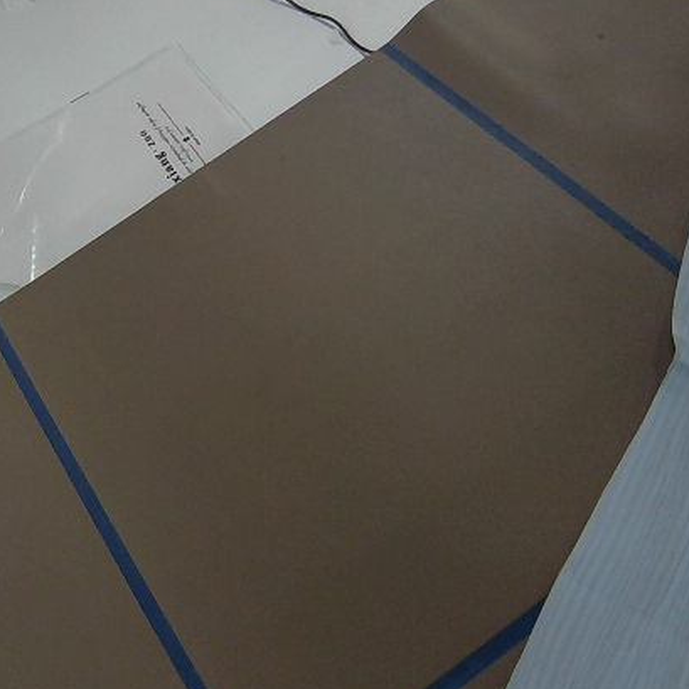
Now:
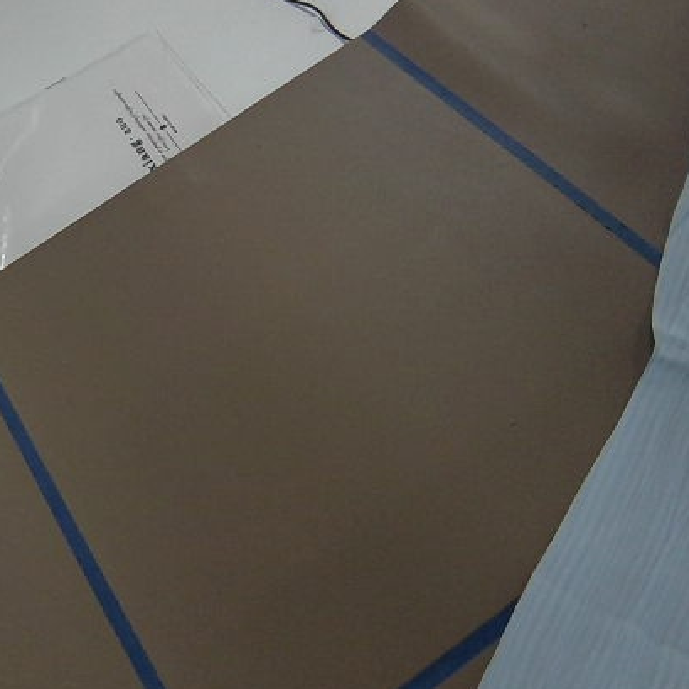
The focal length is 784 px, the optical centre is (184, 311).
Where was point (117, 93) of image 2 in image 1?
[140, 106]
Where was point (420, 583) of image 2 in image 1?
[448, 583]
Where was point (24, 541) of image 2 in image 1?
[63, 543]
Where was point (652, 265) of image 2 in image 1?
[671, 273]
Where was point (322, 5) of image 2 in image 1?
[341, 18]
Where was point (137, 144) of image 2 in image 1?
[161, 156]
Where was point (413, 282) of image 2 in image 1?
[437, 290]
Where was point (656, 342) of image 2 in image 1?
[676, 349]
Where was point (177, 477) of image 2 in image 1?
[210, 481]
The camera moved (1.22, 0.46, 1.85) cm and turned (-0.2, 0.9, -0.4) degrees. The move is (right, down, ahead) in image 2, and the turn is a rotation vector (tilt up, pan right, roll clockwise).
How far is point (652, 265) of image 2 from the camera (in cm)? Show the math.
Match in image 1: (671, 273)
Lens distortion: small
Without the rotation = (671, 273) rotated by (0.2, -0.9, 0.4) degrees = (654, 274)
Parallax in y = 274 − 265 = 9 px, too small to triangulate
Estimated depth ≈ 49.8 cm
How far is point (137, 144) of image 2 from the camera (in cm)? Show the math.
Match in image 1: (161, 156)
Lens distortion: small
Without the rotation = (161, 156) rotated by (0.2, -0.9, 0.4) degrees = (150, 153)
Parallax in x = 150 − 137 = 13 px
Pixels from centre = 150 − 184 = -34 px
Depth = (focal length × move right − pixels from centre × move ahead) ÷ parallax = (784 × 1.22 − (-34) × 1.85) ÷ 13 = (956.48 − (-62.9)) ÷ 13 = 1019.38 ÷ 13 = 78.4 cm
